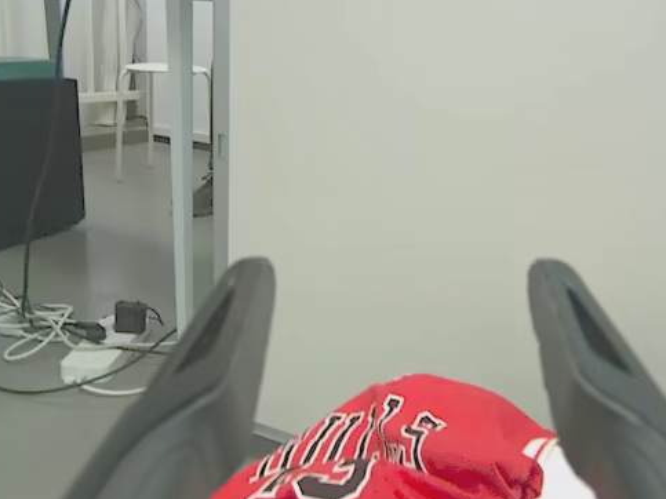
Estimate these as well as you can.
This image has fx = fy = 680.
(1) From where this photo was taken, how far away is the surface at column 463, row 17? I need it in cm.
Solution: Roughly 75 centimetres.
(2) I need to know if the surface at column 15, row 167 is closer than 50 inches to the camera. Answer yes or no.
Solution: No.
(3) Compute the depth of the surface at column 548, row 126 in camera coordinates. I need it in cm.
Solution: Roughly 74 centimetres.
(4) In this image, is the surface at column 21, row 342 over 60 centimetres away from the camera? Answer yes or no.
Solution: Yes.
